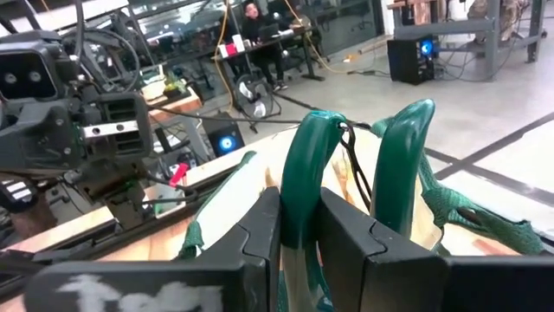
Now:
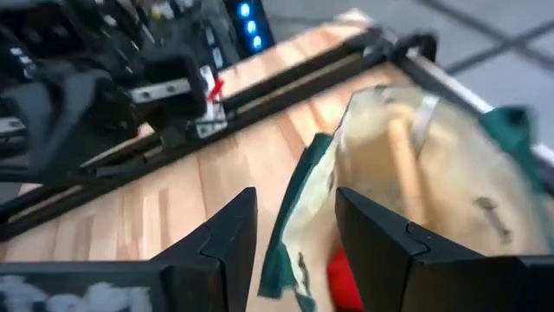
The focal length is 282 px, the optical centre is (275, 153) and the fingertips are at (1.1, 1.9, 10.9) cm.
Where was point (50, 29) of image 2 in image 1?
[26, 74]
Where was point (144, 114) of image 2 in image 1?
[92, 160]
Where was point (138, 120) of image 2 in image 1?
[85, 159]
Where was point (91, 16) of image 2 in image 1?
[65, 69]
